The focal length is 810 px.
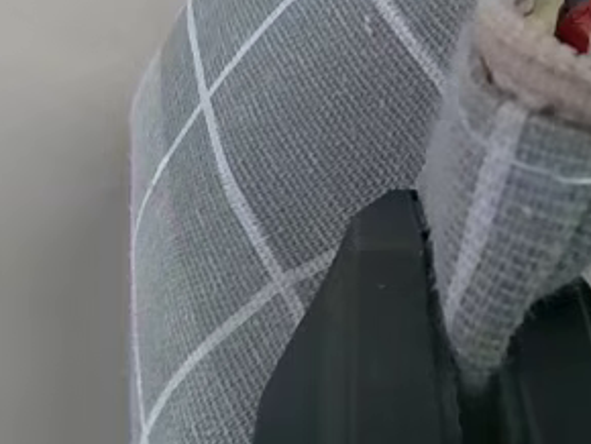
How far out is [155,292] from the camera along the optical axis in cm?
14.8

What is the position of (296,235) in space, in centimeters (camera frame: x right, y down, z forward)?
(0.0, 0.2, 11.6)

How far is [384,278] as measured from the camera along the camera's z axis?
0.225 feet

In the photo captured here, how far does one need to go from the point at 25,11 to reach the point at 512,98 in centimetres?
24.3

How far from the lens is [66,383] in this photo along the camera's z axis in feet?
0.530

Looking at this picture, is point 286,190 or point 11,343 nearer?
point 286,190

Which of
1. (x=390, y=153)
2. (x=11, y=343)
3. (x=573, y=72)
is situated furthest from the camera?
(x=11, y=343)

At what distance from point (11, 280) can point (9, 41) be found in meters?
0.105

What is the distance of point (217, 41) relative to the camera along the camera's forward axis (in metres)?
0.158

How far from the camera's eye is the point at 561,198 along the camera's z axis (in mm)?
59

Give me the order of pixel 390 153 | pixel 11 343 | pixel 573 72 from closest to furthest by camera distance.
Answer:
pixel 573 72 < pixel 390 153 < pixel 11 343

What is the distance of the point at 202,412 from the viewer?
0.119 m

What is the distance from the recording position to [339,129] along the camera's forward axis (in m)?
0.116

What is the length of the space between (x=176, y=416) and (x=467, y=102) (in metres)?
0.080

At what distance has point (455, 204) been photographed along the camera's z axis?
6.5cm

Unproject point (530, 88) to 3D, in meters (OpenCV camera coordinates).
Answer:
(0.018, -0.010, 0.059)

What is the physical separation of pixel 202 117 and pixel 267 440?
100 millimetres

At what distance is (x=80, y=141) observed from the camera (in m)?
0.220

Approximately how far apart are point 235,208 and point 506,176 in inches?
2.96

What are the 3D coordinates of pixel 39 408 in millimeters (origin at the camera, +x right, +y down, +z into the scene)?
(-48, 35, 158)

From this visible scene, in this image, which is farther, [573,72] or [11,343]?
[11,343]

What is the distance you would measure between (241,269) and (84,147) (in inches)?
4.32

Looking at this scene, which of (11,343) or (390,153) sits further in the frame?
(11,343)
